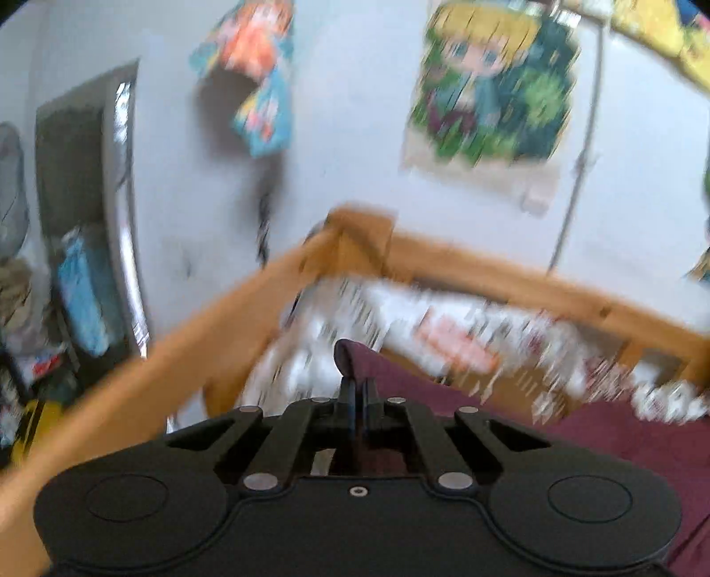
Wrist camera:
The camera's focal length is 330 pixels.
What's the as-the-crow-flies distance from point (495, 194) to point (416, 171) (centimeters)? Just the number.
13.7
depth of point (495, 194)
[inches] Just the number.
19.4
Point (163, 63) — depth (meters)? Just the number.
0.539
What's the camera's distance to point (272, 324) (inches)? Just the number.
13.9
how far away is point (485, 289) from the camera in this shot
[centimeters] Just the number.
49.8
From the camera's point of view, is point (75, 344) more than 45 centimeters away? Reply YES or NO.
YES.
